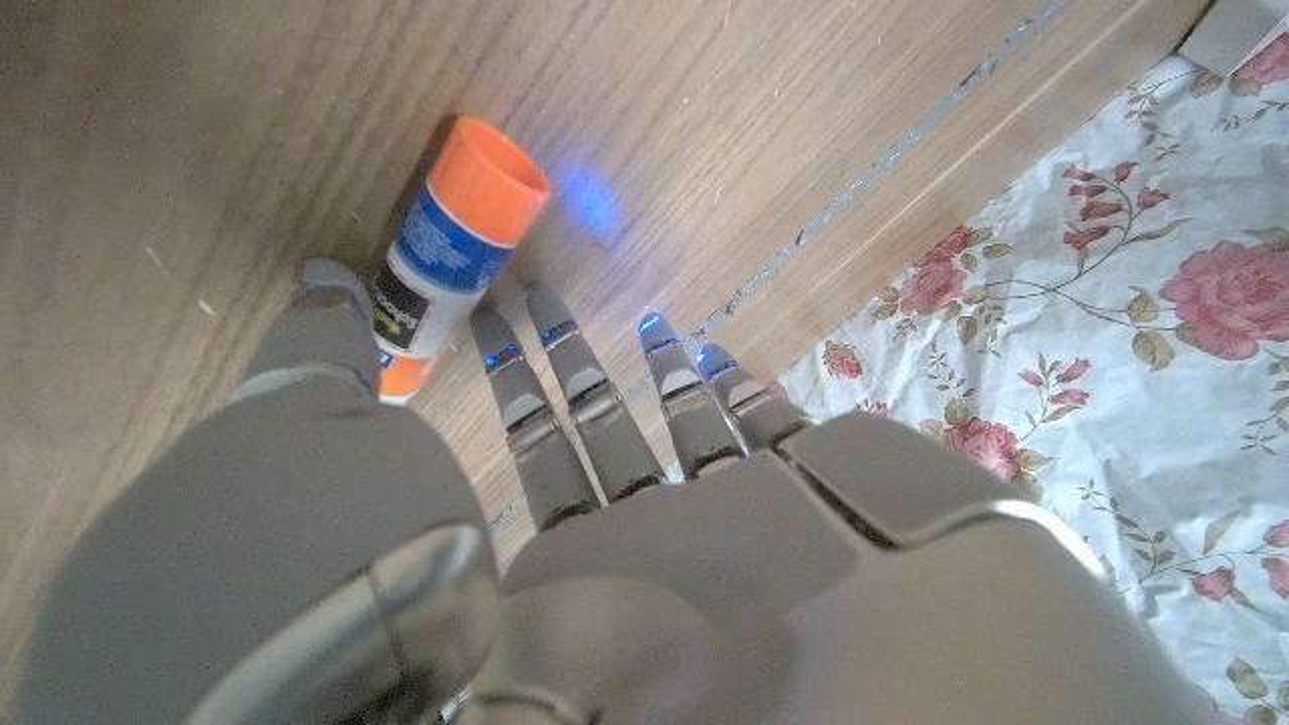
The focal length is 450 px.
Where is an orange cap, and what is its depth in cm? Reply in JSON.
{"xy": [490, 188], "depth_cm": 11.1}
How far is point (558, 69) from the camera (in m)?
0.122
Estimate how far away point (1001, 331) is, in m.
0.421
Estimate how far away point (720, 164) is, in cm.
18.7
